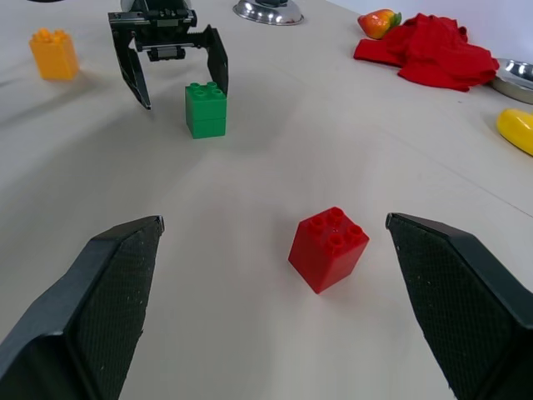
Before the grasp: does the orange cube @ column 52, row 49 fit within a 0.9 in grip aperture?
nope
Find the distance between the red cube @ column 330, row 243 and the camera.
Close to 18.5 cm.
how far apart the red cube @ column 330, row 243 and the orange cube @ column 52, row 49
~33.4 cm
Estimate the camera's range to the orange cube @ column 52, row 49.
Maybe 32.6 cm.
